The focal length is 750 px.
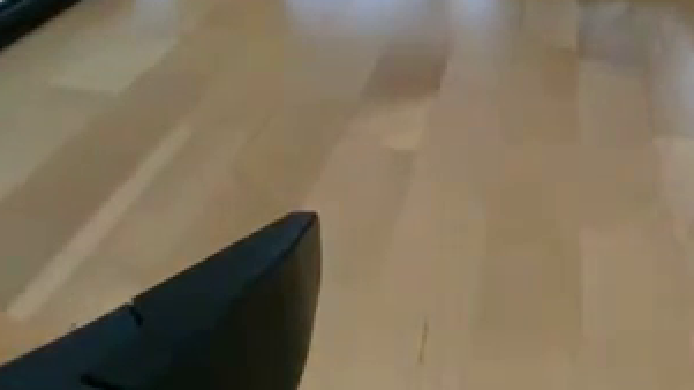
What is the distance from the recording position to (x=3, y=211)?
0.378 meters

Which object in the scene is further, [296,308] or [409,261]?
[409,261]

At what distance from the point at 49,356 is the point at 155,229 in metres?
0.299

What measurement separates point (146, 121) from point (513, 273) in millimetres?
231

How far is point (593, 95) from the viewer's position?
474 mm

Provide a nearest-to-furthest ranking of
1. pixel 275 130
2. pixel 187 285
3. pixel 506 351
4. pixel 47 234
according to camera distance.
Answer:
pixel 187 285 < pixel 506 351 < pixel 47 234 < pixel 275 130

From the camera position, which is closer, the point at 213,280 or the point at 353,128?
the point at 213,280

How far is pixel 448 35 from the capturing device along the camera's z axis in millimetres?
546

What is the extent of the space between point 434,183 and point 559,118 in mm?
109

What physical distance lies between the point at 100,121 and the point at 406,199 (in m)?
0.185

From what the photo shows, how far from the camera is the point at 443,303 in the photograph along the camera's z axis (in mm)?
321

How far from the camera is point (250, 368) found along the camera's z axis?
86mm

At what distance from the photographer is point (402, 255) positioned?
0.347 meters

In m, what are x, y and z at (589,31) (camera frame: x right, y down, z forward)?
(0.190, -0.129, 0.560)

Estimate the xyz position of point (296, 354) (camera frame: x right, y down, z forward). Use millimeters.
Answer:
(-6, 20, 101)

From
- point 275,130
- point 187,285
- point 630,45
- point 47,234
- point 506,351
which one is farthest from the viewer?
point 630,45

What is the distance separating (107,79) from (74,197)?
0.410 ft

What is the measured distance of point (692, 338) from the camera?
0.299 metres

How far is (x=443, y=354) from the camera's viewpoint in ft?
0.977

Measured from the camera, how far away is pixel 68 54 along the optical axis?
51.6cm

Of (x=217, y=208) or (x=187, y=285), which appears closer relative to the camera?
(x=187, y=285)

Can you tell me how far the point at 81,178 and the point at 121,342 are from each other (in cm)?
34.5

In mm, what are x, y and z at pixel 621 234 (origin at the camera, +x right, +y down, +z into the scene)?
(135, 20, 356)
